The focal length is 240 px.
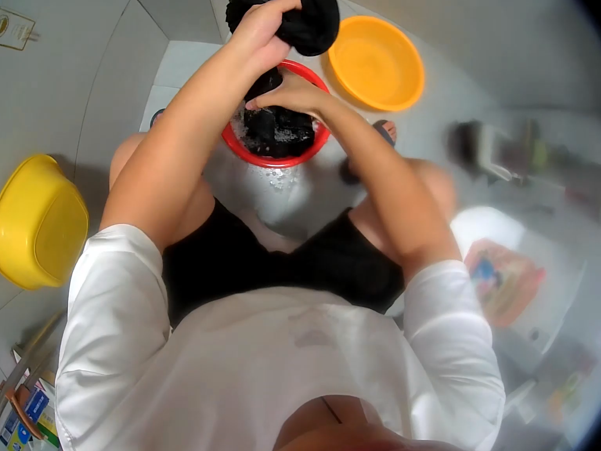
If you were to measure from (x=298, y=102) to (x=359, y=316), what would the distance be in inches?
12.84

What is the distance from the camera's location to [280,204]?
2.906ft

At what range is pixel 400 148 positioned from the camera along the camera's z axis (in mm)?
943

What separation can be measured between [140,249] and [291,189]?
0.700 m

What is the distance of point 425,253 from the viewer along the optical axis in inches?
11.94

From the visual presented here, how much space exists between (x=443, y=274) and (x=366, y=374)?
15.0cm

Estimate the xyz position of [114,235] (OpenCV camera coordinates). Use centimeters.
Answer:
(-19.4, 1.1, 19.8)

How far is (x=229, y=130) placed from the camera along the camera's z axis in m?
0.703

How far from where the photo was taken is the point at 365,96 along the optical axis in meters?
0.731

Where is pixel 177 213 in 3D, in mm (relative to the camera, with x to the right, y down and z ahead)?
(-154, -15, 275)

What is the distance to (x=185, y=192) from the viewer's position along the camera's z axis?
0.263 m

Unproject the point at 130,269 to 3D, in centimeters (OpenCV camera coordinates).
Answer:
(-16.8, 4.5, 19.4)

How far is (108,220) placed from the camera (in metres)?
0.212

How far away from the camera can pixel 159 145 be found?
0.688ft

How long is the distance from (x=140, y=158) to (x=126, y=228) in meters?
0.078

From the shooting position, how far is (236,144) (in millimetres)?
701
